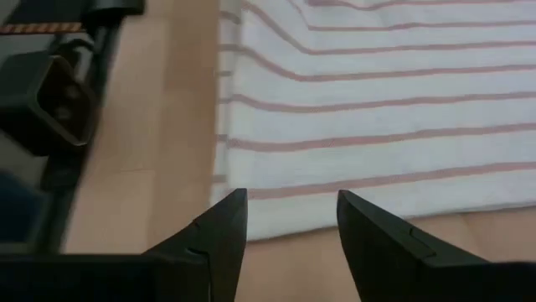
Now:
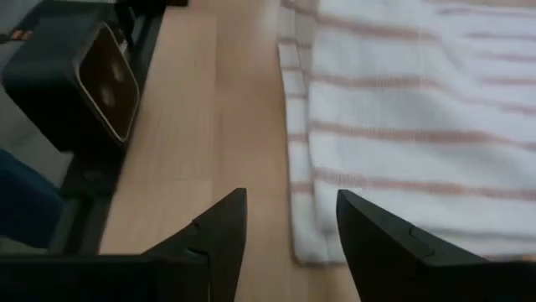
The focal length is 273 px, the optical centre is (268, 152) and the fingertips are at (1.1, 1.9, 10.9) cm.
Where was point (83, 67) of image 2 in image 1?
[40, 96]
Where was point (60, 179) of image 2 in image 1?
[38, 178]
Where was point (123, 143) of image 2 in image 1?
[84, 146]
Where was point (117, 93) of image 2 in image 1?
[73, 108]
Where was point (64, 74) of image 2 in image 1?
[25, 104]
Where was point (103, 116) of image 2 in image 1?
[62, 129]
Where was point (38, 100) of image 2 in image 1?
[10, 123]
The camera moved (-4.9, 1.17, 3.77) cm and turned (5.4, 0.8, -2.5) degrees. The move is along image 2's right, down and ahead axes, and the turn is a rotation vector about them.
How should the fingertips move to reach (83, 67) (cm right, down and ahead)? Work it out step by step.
Same point in image 1: (40, 96)
Lens distortion: small
Without the rotation = (40, 96) rotated by (-5.4, -0.8, 2.5) degrees = (39, 112)
Shift in y = 112 − 67 = 45 px
Pixels from centre = 112 − 152 = -40 px
Depth = (focal length × move down − pixels from centre × move ahead) / shift = (273 × 1.17 − (-40) × 3.77) / 45 = (319.41 − (-150.8)) / 45 = 470.21 / 45 = 10.4 cm
Right of the camera = (x − centre x) × depth / focal length = (83 − 268) × 10.4 / 273 = -7.0 cm
Down from the camera = (y − centre y) × depth / focal length = (67 − 152) × 10.4 / 273 = -3.2 cm
From the fingertips = (right, down, depth) − fingertips = (-7.0, -3.2, 10.4) − (1.1, 1.9, 10.9) = (-8.1, -5.1, -0.5) cm
Is that point where the fingertips would close? no
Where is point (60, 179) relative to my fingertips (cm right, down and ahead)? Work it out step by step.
Same point in image 1: (38, 178)
Lens distortion: small
Without the rotation = (38, 178) rotated by (-5.4, -0.8, 2.5) degrees = (27, 194)
Shift in x = 27 − 60 = -33 px
Pixels from centre = 27 − 268 = -241 px
Depth = (focal length × move right − pixels from centre × move ahead) / shift = (273 × (-4.9) − (-241) × 3.77) / (-33) = (-1337.7 − (-908.57)) / (-33) = -429.13 / (-33) = 13.0 cm
Right of the camera = (x − centre x) × depth / focal length = (60 − 268) × 13.0 / 273 = -9.9 cm
Down from the camera = (y − centre y) × depth / focal length = (179 − 152) × 13.0 / 273 = 1.3 cm
From the fingertips = (right, down, depth) − fingertips = (-9.9, 1.3, 13.0) − (1.1, 1.9, 10.9) = (-11.0, -0.6, 2.1) cm
Is that point where the fingertips would close? no
